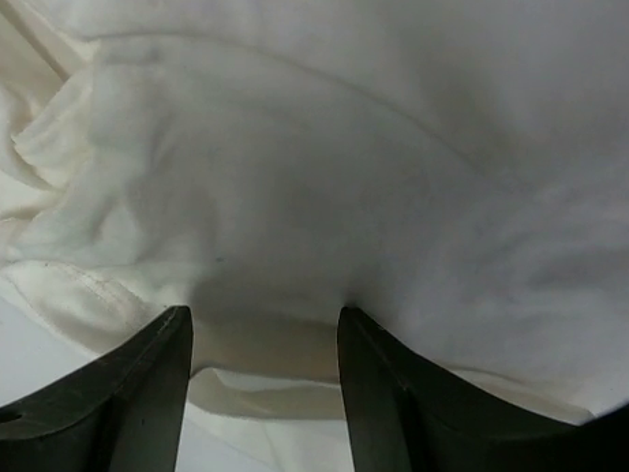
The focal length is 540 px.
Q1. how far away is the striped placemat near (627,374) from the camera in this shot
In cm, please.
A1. Can't see any striped placemat.

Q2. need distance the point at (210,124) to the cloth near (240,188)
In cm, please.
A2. 1.6

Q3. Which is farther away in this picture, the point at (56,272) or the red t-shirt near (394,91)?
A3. Not in frame.

